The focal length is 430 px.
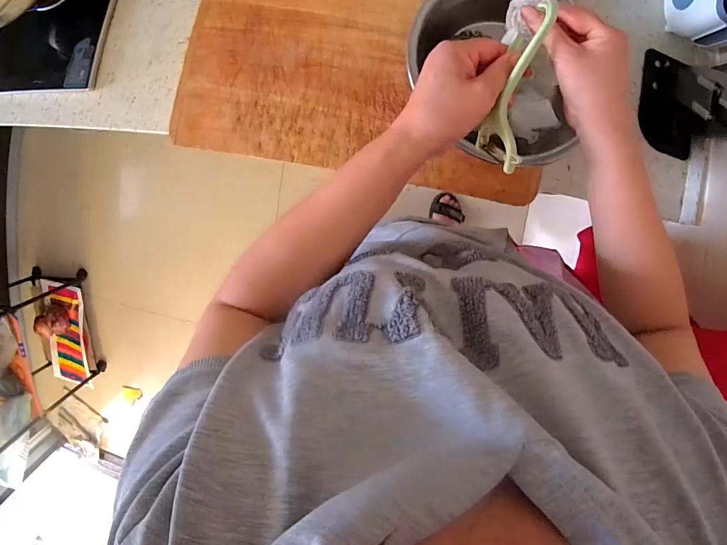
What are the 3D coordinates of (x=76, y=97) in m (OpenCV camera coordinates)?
(-0.478, -0.268, 0.532)

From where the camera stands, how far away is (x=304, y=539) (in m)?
0.13

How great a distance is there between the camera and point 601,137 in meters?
0.26

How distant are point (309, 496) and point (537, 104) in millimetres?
432

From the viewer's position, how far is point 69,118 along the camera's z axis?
545 mm

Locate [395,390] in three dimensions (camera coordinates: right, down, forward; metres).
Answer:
(0.015, 0.059, 0.208)

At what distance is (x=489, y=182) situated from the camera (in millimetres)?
483

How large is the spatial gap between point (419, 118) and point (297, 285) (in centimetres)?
15.0

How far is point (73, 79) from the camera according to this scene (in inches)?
19.75

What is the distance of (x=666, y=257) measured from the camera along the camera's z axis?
11.32 inches

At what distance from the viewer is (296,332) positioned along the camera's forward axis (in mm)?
242

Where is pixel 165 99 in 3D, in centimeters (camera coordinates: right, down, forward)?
(-28.3, -23.3, 51.2)

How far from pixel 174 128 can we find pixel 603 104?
1.629 feet

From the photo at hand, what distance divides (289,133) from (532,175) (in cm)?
30.3

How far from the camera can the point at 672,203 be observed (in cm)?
50.2

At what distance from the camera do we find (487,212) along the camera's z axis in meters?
1.35

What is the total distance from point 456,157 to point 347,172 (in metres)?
0.23
